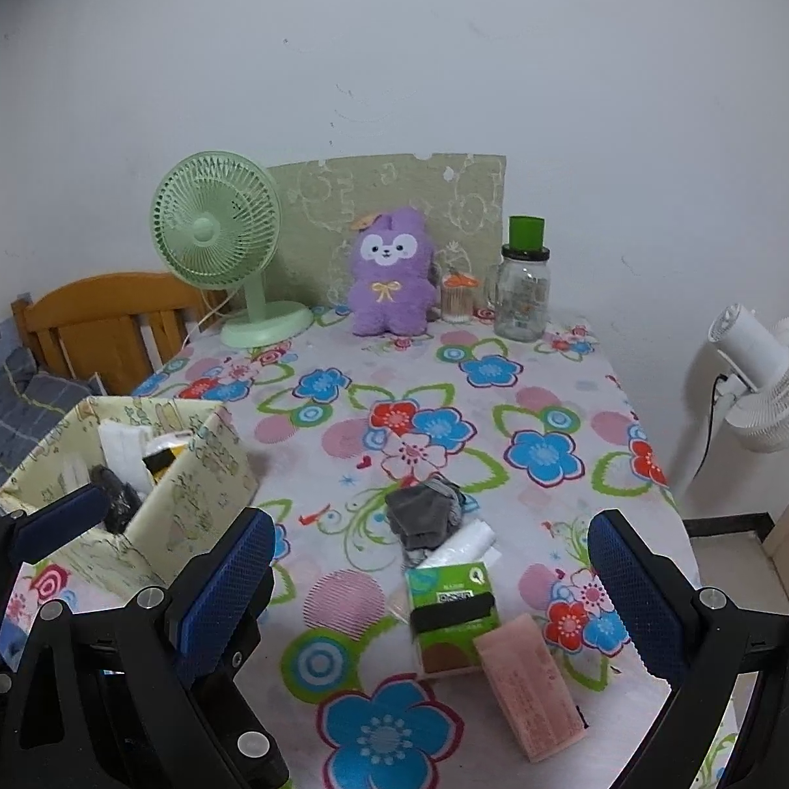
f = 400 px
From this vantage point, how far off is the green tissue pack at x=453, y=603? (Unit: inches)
8.9 inches
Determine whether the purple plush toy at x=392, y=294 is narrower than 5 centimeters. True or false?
false
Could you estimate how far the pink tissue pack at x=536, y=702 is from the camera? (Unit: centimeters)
17.5 centimeters
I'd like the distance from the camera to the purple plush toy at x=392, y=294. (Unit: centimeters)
59.0 centimeters
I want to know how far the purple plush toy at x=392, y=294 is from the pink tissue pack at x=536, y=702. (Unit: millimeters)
545 millimeters
